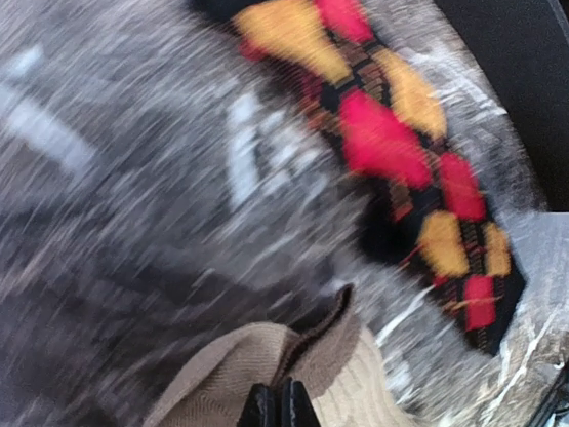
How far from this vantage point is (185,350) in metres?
0.11

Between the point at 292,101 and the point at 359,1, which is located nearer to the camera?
the point at 292,101

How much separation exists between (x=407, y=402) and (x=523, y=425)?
0.27 m

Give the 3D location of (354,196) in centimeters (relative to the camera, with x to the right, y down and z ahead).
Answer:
(2.9, -0.7, 14.7)

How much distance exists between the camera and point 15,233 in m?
0.08

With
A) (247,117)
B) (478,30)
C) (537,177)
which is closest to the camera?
(247,117)

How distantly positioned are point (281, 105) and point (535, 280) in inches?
11.31

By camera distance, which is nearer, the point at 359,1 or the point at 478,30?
the point at 359,1

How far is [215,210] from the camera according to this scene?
0.381 feet

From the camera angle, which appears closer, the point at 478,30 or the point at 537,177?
the point at 478,30

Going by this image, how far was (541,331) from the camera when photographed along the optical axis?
0.28m

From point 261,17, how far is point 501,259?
0.21 m

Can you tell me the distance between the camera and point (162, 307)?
0.11 m

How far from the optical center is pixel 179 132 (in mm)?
110

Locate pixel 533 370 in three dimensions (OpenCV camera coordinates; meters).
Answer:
(0.262, 0.163, 0.279)

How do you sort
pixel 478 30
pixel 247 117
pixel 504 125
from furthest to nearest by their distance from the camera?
pixel 504 125 → pixel 478 30 → pixel 247 117

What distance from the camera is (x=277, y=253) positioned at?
0.419 feet

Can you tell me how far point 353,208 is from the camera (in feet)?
0.48

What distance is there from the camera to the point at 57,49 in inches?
3.46

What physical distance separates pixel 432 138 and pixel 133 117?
0.429ft

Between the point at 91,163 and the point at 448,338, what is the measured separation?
202 mm

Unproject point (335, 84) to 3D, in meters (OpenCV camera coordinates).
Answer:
(0.020, -0.049, 0.128)

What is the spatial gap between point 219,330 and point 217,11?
0.371 feet
